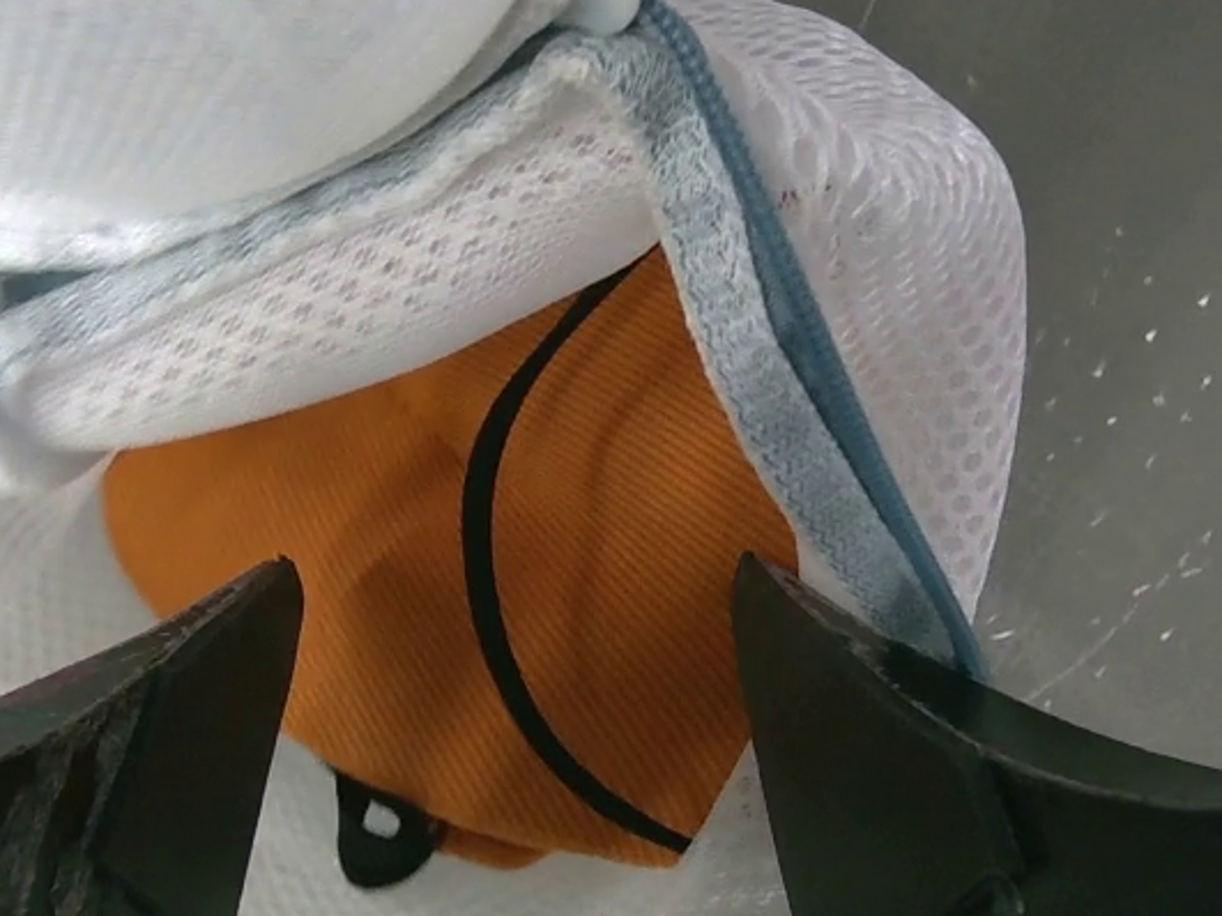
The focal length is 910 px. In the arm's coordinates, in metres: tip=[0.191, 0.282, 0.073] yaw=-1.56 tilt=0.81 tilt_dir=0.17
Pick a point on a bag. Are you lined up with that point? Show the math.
Bag: pixel (887, 355)
Spot straight below the gripper: (541, 548)
Error right in the picture: about 0.051 m
Error up in the picture: about 0.035 m
Picture right, in the arm's axes = (cos(yaw), sin(yaw)) = (cos(-1.56), sin(-1.56)) = (0.011, -1.000)
Picture up, in the arm's axes = (-sin(yaw), cos(yaw)) = (1.000, 0.011)
Move = error right * picture right + error up * picture up = 0.051 * (0.011, -1.000) + 0.035 * (1.000, 0.011) = (0.036, -0.051) m
New position = tip + move = (0.191, 0.282) + (0.036, -0.051) = (0.227, 0.231) m
Length of the move = sqrt(0.036^2 + (-0.051)^2) = 0.062 m
Lined up (within 0.02 m)? 0.062 >= 0.02, so no
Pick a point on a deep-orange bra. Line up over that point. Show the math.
Deep-orange bra: pixel (493, 634)
Spot straight below the gripper: (541, 548)
Error right in the picture: about -0.009 m
Error up in the picture: about -0.018 m
Picture right, in the arm's axes = (cos(yaw), sin(yaw)) = (cos(-1.56), sin(-1.56)) = (0.011, -1.000)
Picture up, in the arm's axes = (-sin(yaw), cos(yaw)) = (1.000, 0.011)
Move = error right * picture right + error up * picture up = -0.009 * (0.011, -1.000) + (-0.018) * (1.000, 0.011) = (-0.018, 0.009) m
New position = tip + move = (0.191, 0.282) + (-0.018, 0.009) = (0.173, 0.291) m
Length of the move = sqrt((-0.018)^2 + 0.009^2) = 0.02012 m
Lined up already (within 0.02 m)? 0.02012 >= 0.02, so no
